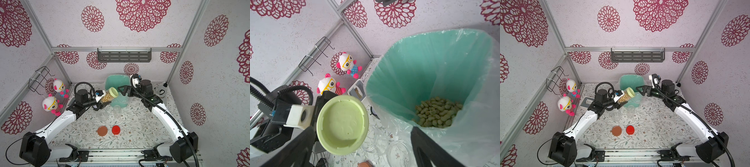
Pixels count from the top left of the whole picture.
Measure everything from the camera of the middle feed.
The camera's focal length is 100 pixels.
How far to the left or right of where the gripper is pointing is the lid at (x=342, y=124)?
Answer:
3.1 cm left
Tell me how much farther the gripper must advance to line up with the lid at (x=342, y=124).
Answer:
about 3.9 cm
